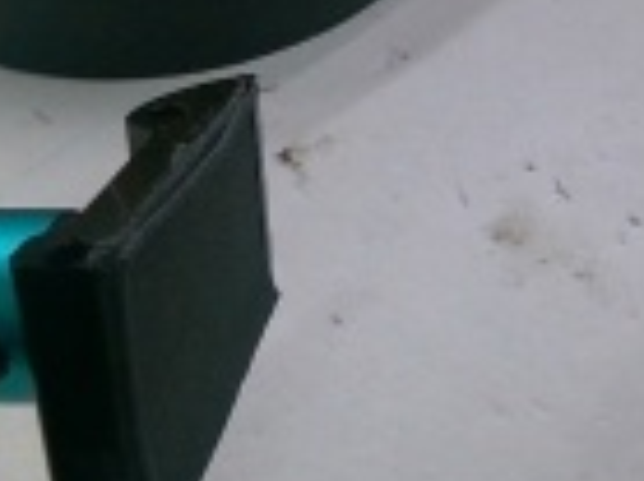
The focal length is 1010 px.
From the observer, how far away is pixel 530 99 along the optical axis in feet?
0.741

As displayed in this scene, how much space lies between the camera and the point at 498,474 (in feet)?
0.560

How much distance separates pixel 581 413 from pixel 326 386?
0.045m

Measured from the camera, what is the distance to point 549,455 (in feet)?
0.563

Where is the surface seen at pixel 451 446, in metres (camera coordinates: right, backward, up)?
(0.023, -0.175, -0.035)

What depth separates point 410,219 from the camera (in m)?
0.207

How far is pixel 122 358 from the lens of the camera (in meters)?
0.075

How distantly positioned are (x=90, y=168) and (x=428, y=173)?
0.072m

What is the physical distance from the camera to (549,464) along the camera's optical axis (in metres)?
0.171

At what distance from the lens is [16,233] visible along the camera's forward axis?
8.4 centimetres

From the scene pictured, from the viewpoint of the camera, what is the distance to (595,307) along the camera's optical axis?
0.619 feet

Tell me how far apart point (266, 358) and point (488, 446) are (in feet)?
0.143

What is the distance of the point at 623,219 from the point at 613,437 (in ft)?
0.162

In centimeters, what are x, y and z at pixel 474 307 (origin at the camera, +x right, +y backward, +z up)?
(2.9, -19.2, -1.3)

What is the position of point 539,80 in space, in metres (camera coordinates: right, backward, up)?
(0.051, -0.230, 0.037)

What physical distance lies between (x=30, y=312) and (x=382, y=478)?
10.8 cm

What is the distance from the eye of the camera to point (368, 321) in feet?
0.631
